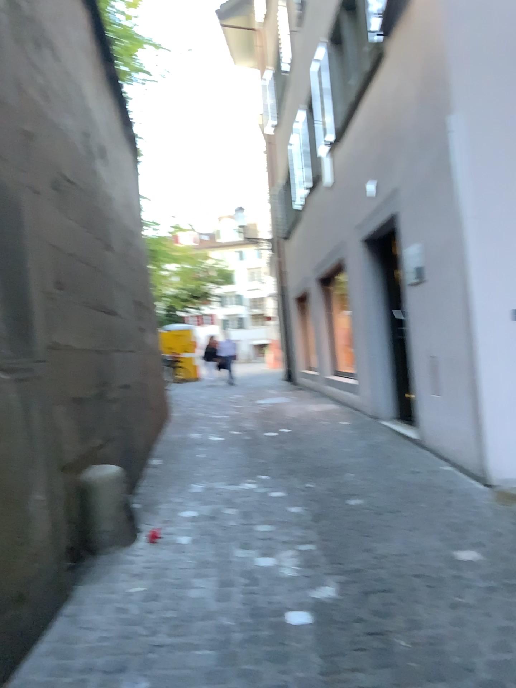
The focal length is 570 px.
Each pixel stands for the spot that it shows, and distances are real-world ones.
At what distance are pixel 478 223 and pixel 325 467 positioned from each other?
2.22m

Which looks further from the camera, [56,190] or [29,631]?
[56,190]

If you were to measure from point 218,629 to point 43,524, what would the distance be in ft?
2.73

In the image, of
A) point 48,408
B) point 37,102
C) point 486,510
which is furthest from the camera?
point 486,510

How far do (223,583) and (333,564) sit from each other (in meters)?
0.56

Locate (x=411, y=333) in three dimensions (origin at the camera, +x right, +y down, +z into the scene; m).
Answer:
(1.12, -0.02, 4.17)

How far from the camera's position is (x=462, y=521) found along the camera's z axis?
3.32 meters

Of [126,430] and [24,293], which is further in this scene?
[126,430]

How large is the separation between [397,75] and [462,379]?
2.23 meters

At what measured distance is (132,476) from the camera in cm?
415

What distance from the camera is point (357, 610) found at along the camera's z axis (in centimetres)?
240

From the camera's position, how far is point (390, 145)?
4441 mm

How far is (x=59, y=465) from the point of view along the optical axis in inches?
100

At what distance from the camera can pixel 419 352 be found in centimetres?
409

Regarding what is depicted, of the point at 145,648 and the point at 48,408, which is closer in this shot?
the point at 145,648

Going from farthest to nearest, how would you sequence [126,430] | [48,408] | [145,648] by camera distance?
1. [126,430]
2. [48,408]
3. [145,648]

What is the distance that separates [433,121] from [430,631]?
3281 millimetres

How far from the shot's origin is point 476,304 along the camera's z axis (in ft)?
13.1

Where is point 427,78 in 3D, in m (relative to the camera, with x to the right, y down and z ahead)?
(1.18, -1.79, 3.98)

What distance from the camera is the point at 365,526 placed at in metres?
3.33

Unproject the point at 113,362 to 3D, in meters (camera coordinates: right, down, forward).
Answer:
(-0.96, 0.18, 3.84)

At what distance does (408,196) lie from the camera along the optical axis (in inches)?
165

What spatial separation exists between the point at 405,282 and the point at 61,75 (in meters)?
2.66
